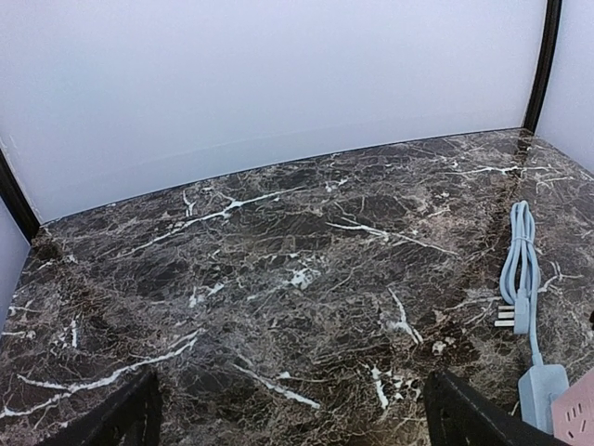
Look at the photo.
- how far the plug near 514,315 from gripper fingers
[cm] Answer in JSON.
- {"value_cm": 26.4}
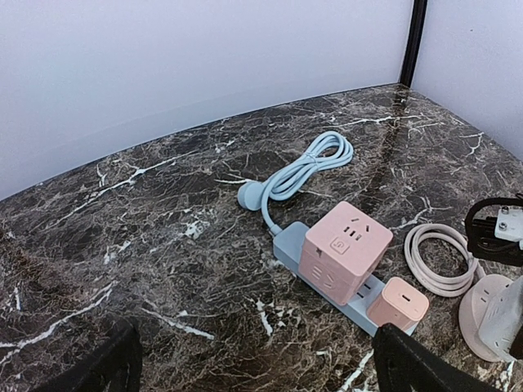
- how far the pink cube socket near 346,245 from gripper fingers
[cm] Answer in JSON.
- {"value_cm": 14.2}
